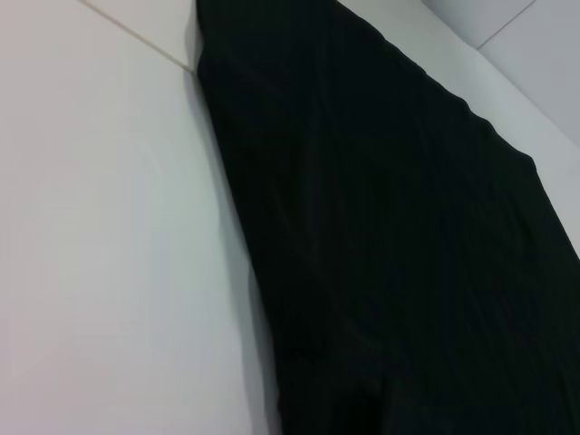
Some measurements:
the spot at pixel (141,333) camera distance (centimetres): 19
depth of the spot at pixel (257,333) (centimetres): 23
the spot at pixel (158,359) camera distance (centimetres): 19
